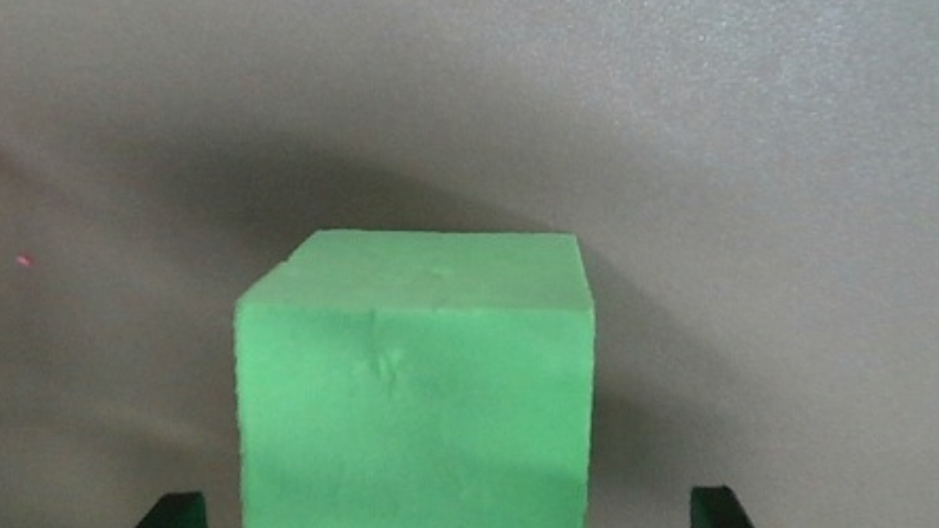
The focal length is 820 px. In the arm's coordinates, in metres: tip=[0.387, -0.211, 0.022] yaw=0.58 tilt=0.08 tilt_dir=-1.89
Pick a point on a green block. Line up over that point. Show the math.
Green block: at (414, 435)
Going straight down, the gripper lands at: (451, 499)
Offset right in the image ≈ 0.000 m
Offset up in the image ≈ 0.029 m
Image right, in the arm's axes = (cos(yaw), sin(yaw)) = (cos(0.58), sin(0.58)) = (0.836, 0.548)
Image up, in the arm's axes = (-sin(yaw), cos(yaw)) = (-0.548, 0.836)
Move = offset right × image right + offset up × image up = 0.000 × (0.836, 0.548) + 0.029 × (-0.548, 0.836) = (-0.016, 0.024) m
New position = tip + move = (0.387, -0.211) + (-0.016, 0.024) = (0.371, -0.187) m
Length of the move = √((-0.016)² + 0.024²) = 0.029 m
Lined up to begin with (within 0.02 m)? 0.029 ≥ 0.02, so no
